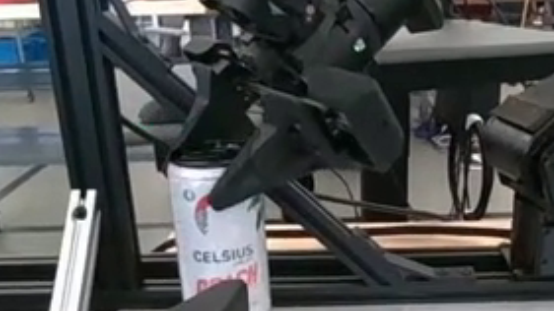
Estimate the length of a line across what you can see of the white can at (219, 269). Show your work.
Actual size: about 5.6 cm
Endpoints: (181, 274), (267, 264)
Size in pixels = sqrt((267 - 181)^2 + (274 - 264)^2) = 87 px
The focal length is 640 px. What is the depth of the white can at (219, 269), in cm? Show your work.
Distance = focal length * actual size / size in pixels = 640 * 5.6 / 87 = 41.2 cm
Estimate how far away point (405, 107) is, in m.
0.95
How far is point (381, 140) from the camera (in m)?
0.37
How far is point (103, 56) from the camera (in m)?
0.46
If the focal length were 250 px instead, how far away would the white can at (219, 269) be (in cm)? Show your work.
Distance = focal length * actual size / size in pixels = 250 * 5.6 / 87 = 16.1 cm
